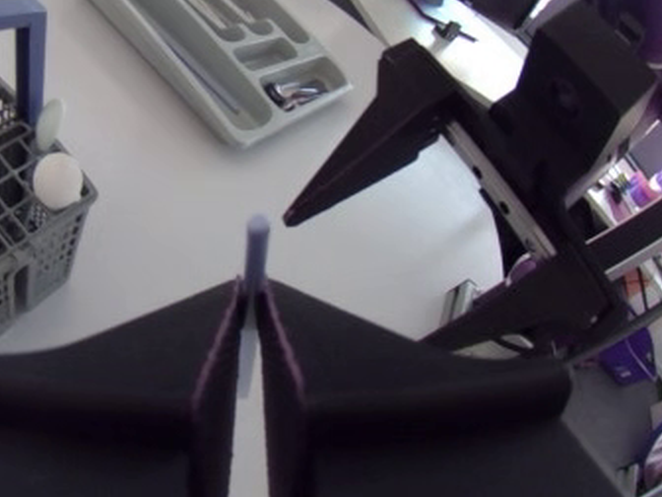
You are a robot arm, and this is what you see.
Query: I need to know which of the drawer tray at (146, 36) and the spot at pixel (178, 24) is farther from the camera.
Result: the spot at pixel (178, 24)
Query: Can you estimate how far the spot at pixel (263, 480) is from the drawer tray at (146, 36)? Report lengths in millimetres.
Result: approximately 460 millimetres
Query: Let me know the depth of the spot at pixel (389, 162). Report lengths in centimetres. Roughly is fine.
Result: approximately 20 centimetres
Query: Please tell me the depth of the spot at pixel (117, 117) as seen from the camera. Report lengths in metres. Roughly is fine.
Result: approximately 0.40 metres
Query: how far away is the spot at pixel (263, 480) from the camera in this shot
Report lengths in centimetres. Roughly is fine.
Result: approximately 32 centimetres
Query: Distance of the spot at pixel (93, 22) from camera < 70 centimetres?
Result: yes
